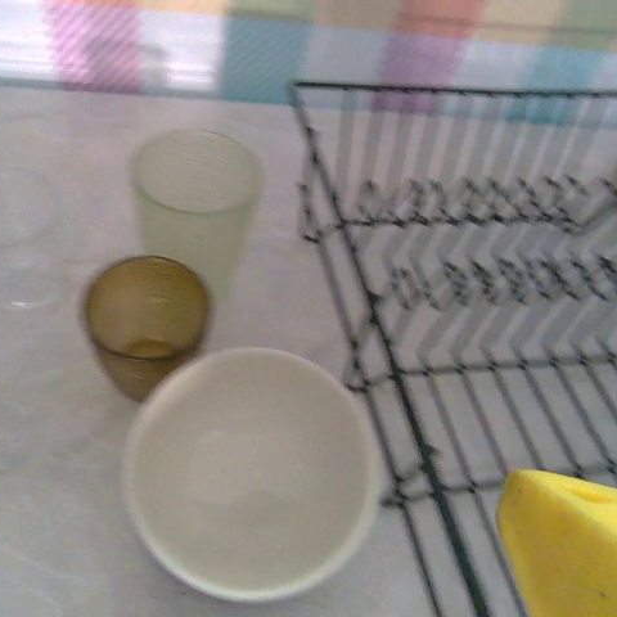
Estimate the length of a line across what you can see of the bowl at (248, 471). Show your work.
Physical size ≈ 11.6 cm
Edge pixels: (122, 475), (382, 475)
Apparent size = 382 - 122 = 260 px
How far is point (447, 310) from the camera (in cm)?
41.3
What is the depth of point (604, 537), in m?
0.068
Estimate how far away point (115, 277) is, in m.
0.301
